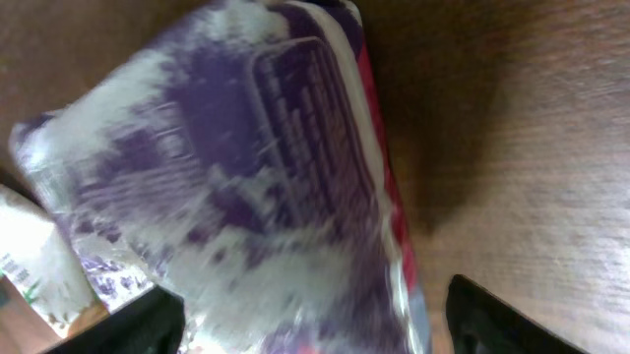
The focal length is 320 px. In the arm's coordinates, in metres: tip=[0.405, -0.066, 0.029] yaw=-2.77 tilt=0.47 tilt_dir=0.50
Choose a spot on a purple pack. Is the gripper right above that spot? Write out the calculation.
Purple pack: at (209, 173)
Going straight down, the gripper lands at: (356, 223)
Gap right in the image ≈ -0.020 m
Gap up in the image ≈ 0.041 m
Image right, in the arm's axes = (cos(yaw), sin(yaw)) = (cos(-2.77), sin(-2.77)) = (-0.932, -0.363)
Image up, in the arm's axes = (-sin(yaw), cos(yaw)) = (0.363, -0.932)
Move = gap right × image right + gap up × image up = -0.020 × (-0.932, -0.363) + 0.041 × (0.363, -0.932) = (0.034, -0.031) m
Target = tip + move = (0.405, -0.066) + (0.034, -0.031) = (0.439, -0.097) m
Length of the move = √(0.034² + (-0.031)²) = 0.046 m
Lined up (within 0.02 m)? 0.046 ≥ 0.02, so no
